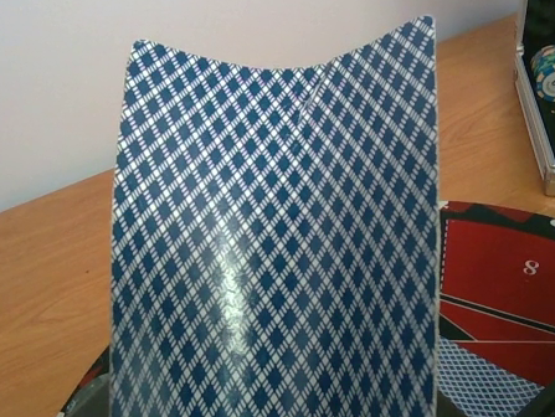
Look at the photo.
Distance, the point at (528, 31) to the point at (463, 133)?
a: 14.4 cm b: 8.3 cm c: 4.8 cm d: 24.8 cm
a
Let me know the depth of the point at (538, 143).
a: 43.2 cm b: 74.7 cm c: 25.0 cm d: 129.1 cm
a
So how far away from us is the point at (467, 340) in this picture?
a: 32.5 cm b: 19.7 cm c: 88.9 cm d: 53.8 cm
a
Determine whether the point at (528, 31) is positioned farther from the camera than the point at (349, 230).
a: No b: Yes
b
